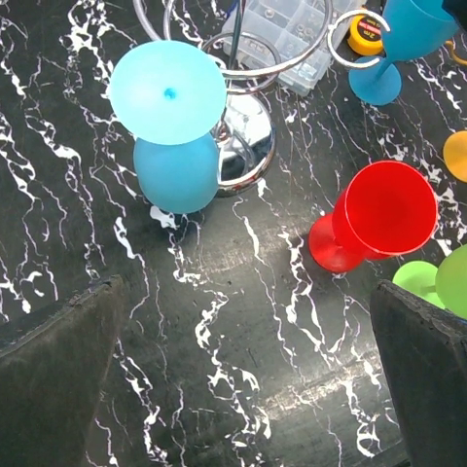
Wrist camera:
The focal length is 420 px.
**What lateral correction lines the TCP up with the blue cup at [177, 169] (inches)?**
2.3 left

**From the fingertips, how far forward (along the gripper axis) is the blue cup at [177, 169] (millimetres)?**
184

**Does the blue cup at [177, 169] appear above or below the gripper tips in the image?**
above

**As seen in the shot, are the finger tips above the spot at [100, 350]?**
yes

